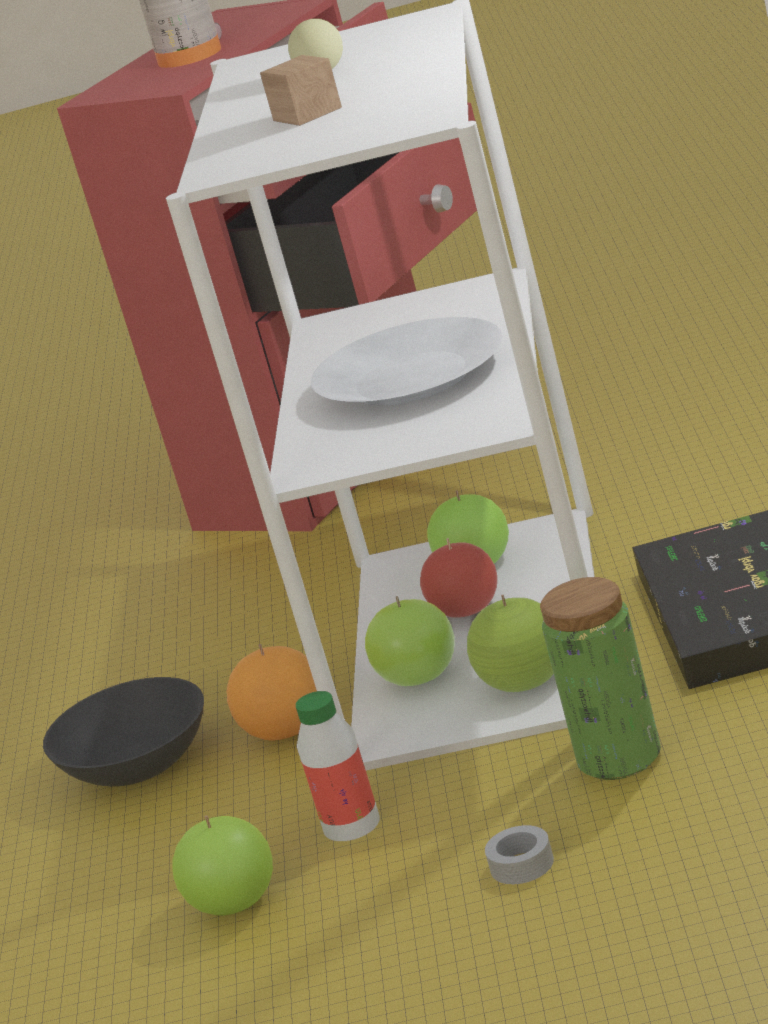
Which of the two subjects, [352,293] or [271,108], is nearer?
[271,108]

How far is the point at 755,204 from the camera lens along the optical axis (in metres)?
3.009

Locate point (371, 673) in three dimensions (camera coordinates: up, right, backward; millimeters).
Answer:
(-143, -11, -2136)

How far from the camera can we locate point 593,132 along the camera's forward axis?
11.349 ft

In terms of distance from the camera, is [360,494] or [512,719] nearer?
[512,719]

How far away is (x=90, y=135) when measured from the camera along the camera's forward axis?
2347 millimetres

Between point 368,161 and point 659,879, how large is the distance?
1.046m

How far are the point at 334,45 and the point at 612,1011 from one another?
83.3 cm

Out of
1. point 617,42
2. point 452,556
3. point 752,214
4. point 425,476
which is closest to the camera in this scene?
point 452,556

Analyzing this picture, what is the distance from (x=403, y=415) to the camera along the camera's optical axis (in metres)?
1.976

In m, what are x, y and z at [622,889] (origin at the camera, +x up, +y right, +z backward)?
(-0.276, 0.174, -1.755)

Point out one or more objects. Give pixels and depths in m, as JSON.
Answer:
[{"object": "plate", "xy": [407, 361], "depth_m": 2.073}]

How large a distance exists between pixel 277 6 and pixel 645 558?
2.500 ft

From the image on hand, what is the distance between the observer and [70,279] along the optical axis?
11.364 ft

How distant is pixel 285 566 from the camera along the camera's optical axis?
1.915 metres

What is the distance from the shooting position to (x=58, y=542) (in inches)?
102.55

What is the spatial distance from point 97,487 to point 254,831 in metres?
0.941

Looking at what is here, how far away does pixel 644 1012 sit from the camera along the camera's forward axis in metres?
1.620
